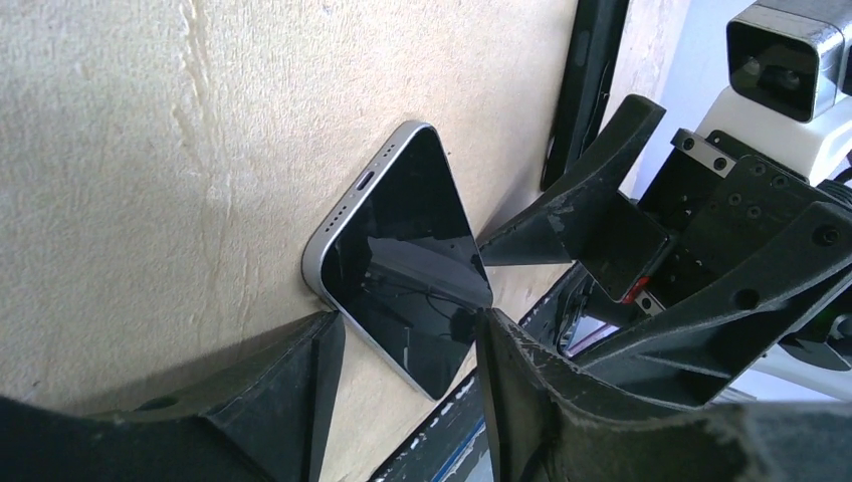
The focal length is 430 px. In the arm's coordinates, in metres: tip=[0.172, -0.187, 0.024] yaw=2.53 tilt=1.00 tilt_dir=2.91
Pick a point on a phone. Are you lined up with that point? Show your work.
Phone: pixel (392, 261)
Going straight down, the gripper lands at: (374, 301)
Offset right in the image ≈ 0.011 m
Offset up in the image ≈ 0.012 m
Image right, in the arm's axes = (cos(yaw), sin(yaw)) = (cos(2.53), sin(2.53)) = (-0.819, 0.574)
Image up, in the arm's axes = (-sin(yaw), cos(yaw)) = (-0.574, -0.819)
Move = offset right × image right + offset up × image up = 0.011 × (-0.819, 0.574) + 0.012 × (-0.574, -0.819) = (-0.016, -0.004) m
Target = tip + move = (0.172, -0.187) + (-0.016, -0.004) = (0.156, -0.191) m
Length of the move = √((-0.016)² + (-0.004)²) = 0.016 m
Lined up (within 0.02 m)? 0.016 < 0.02, so yes
